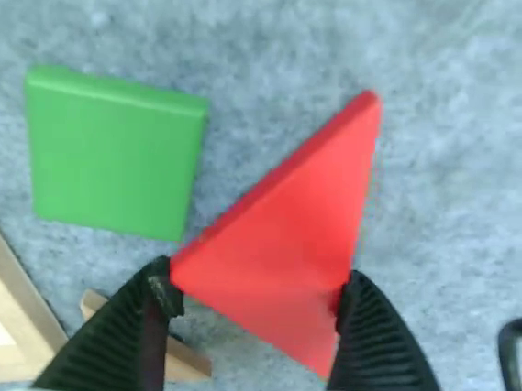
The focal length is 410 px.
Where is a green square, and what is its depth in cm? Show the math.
Location: (113, 151)
Endpoints: (29, 137), (196, 170)
Size in pixels = √((196 - 29)² + (170 - 137)²) = 170 px
True size ≈ 3.4 cm
Distance from the camera = focal length × true size / size in pixels = 410 × 3.4 / 170 = 8.2 cm
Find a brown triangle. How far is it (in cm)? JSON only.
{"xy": [181, 354], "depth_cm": 13.0}
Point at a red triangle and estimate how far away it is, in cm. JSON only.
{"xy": [288, 244], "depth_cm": 10.0}
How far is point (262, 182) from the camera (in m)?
0.098
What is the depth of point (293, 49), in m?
0.084
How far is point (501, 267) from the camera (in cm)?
11.6
